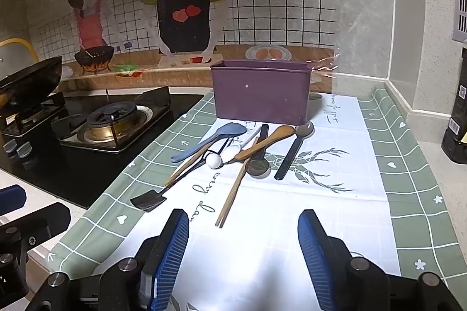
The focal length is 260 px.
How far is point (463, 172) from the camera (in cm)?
32.2
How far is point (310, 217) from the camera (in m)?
0.108
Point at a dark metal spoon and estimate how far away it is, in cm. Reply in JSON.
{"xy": [305, 130], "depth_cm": 45.1}
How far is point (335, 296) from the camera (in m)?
0.065
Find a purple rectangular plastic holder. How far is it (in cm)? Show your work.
Location: (261, 91)
Opposite edges: (213, 86), (307, 94)
Size in the image = √((307 - 213)² + (94 - 86)²) = 94 px
True size ≈ 18.0 cm
Depth = focal length · true size / size in the image = 260 · 18.0 / 94 = 49.8 cm
